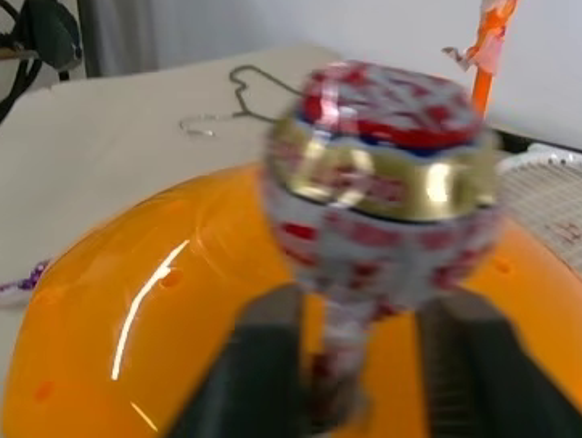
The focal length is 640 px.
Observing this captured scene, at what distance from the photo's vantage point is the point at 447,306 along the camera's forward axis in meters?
0.08

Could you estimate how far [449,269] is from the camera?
74 millimetres

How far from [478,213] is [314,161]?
20 mm

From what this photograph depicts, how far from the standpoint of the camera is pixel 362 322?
80 millimetres

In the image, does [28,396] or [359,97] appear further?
[28,396]

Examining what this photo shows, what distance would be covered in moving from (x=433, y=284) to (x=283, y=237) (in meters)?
0.02

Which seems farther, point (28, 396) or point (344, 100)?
point (28, 396)

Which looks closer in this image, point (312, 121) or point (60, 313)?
point (312, 121)

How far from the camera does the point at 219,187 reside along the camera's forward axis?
0.18 metres

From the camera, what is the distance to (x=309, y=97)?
0.08 meters

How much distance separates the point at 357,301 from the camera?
0.254 ft

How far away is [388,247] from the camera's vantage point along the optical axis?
71 millimetres

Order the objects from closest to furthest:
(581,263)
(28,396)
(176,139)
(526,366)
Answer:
(526,366)
(28,396)
(581,263)
(176,139)

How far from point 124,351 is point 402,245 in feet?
0.26

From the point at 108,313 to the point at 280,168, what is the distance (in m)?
0.08

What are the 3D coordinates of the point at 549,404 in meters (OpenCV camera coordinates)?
(0.028, 0.020, 0.066)

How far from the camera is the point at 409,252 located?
0.234 ft

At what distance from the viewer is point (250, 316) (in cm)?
8.3

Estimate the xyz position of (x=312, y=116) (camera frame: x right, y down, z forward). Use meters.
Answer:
(0.003, -0.012, 0.076)

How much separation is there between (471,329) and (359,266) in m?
0.02

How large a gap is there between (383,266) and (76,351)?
8.7 centimetres

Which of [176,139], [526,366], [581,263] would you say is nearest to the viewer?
[526,366]

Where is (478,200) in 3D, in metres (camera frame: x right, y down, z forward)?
(0.021, -0.002, 0.072)
